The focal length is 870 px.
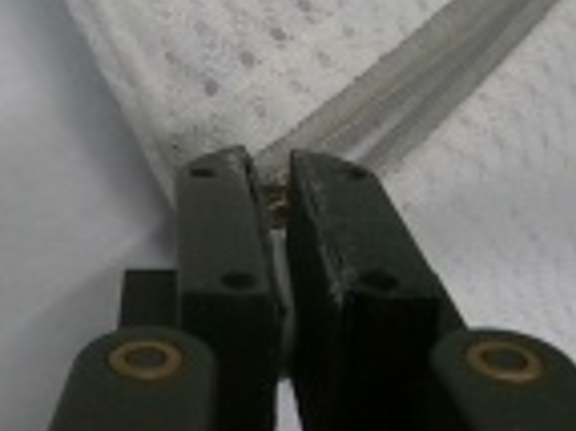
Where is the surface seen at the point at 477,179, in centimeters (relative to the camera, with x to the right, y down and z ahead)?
(3.6, -0.7, 17.5)

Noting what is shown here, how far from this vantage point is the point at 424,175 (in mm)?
168

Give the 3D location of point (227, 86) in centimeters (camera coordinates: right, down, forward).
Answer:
(-1.0, -2.1, 14.2)

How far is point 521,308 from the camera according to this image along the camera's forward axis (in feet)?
0.59

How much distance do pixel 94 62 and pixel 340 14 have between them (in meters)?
0.06

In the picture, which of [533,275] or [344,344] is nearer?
[344,344]

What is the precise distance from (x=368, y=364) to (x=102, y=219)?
61mm

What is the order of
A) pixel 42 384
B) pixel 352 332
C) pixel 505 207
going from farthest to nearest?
pixel 505 207 → pixel 42 384 → pixel 352 332

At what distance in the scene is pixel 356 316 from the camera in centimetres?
7.9

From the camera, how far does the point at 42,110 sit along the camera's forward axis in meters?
0.13

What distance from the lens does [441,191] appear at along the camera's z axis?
0.17 meters

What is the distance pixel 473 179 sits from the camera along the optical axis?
0.572 ft

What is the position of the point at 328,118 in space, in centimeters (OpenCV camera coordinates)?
(0.7, -1.7, 15.6)

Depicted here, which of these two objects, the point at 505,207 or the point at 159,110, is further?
the point at 505,207

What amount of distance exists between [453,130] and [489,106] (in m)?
0.01

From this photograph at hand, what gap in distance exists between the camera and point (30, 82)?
0.13 metres

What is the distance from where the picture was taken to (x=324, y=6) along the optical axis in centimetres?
16.2

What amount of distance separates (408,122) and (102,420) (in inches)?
4.61

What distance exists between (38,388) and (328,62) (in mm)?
78

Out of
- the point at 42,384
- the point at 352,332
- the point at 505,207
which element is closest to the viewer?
the point at 352,332

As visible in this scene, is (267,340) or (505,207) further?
(505,207)

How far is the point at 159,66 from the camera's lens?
0.13 m

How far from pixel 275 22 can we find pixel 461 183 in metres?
0.05
